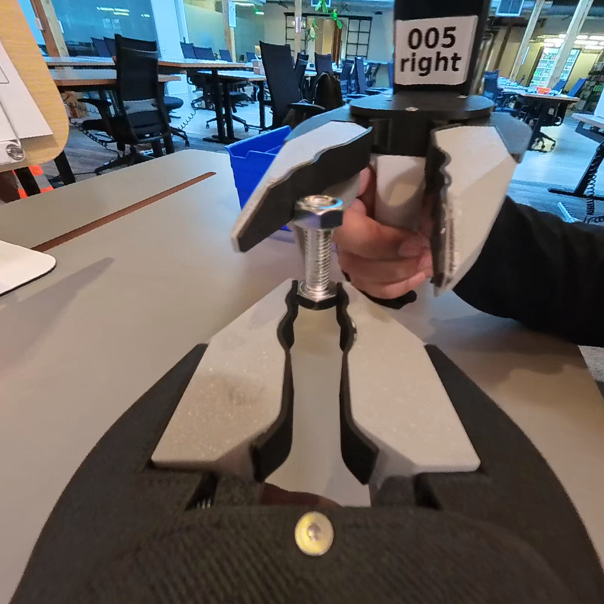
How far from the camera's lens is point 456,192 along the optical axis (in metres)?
0.090

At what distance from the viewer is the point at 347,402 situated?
0.075m

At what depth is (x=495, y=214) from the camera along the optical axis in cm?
9.3

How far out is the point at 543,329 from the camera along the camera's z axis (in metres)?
0.298

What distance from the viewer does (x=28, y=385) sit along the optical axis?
0.237 metres

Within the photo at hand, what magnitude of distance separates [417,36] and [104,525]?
22.7cm

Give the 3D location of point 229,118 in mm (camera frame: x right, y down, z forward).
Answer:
(-907, -2386, 4286)

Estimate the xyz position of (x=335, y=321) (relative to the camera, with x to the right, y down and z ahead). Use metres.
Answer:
(0.034, 0.019, 0.306)

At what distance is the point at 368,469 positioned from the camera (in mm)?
70

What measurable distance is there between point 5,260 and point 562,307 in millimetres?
564

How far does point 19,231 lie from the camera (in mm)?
431

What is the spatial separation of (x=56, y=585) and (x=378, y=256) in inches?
6.76

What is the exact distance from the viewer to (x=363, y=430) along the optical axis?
0.069 m

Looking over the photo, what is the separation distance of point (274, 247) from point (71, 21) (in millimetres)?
6772

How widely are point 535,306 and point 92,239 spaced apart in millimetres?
503

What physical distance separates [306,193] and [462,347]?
9.06 inches

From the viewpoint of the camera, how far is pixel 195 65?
127.55 inches

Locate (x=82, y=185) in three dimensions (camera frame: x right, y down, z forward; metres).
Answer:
(-0.376, -0.202, 0.581)
